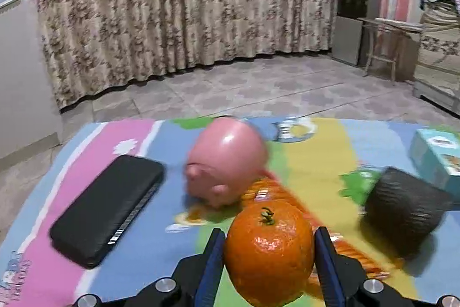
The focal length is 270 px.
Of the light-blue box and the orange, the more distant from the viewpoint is the light-blue box.
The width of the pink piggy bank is 6.7 cm.
